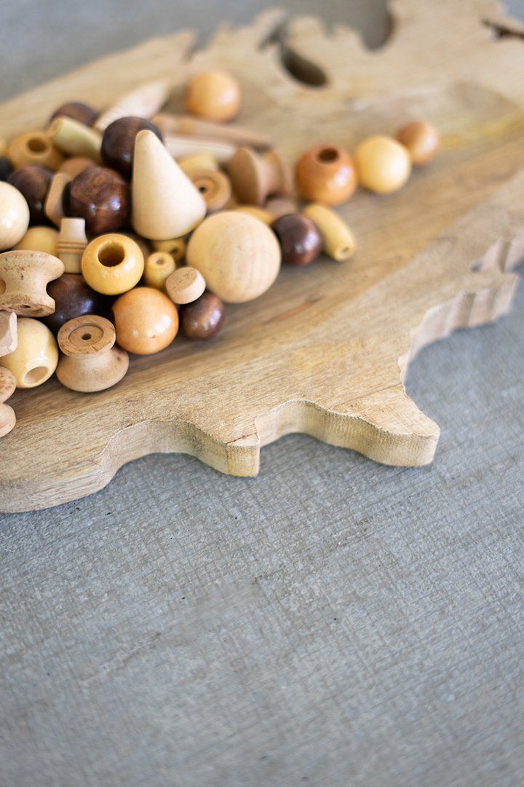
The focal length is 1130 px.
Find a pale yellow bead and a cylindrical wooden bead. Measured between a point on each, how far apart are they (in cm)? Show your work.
Pale yellow bead: pixel (382, 165), depth ≈ 46.3 cm
Cylindrical wooden bead: pixel (89, 355), depth ≈ 39.2 cm
Offset in the image plane ≈ 13.5 cm
Depth offset = 46.3 - 39.2 = 7.1 cm
Distance = √(offset in the image plane² + depth offset²) = √(13.5² + 7.1²) = 15.3 cm
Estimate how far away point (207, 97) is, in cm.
49.0
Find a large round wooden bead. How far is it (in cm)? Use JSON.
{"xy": [235, 256], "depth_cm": 41.3}
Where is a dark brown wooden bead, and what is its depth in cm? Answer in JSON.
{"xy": [74, 301], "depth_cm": 40.4}
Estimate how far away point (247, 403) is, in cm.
40.3
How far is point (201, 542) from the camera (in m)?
0.391
